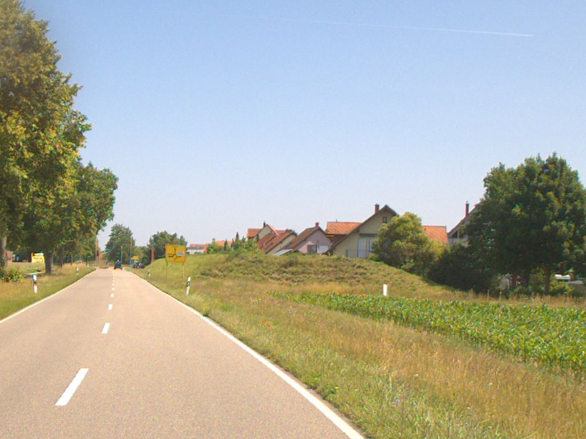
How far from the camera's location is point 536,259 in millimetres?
80990

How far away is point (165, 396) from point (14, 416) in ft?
7.16

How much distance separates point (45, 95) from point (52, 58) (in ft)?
4.71

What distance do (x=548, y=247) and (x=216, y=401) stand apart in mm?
70675

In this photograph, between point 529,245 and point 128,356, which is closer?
point 128,356

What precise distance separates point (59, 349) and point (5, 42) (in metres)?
22.0

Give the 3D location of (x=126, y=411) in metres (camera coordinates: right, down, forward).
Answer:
(-1.75, 1.93, 10.49)

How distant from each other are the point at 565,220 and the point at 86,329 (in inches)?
2372

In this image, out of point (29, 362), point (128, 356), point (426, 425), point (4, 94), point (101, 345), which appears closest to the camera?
point (426, 425)

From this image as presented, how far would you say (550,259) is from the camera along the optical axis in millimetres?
80198

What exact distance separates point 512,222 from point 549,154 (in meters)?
6.32

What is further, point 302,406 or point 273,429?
point 302,406

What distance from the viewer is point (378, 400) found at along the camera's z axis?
10397 millimetres

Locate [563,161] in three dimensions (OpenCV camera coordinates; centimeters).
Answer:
(2073, -420, 8080)

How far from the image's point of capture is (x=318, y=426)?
9726 millimetres

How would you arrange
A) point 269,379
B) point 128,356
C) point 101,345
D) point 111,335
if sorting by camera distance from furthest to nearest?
point 111,335 > point 101,345 > point 128,356 > point 269,379

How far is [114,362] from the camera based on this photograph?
52.2 ft

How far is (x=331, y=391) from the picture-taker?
11898 millimetres

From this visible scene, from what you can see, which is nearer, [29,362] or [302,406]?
[302,406]

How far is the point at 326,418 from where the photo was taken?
33.8ft

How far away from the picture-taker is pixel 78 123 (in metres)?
38.5

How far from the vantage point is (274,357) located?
16985 millimetres

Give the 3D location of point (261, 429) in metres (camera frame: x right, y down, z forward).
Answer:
(-0.30, 1.88, 9.46)
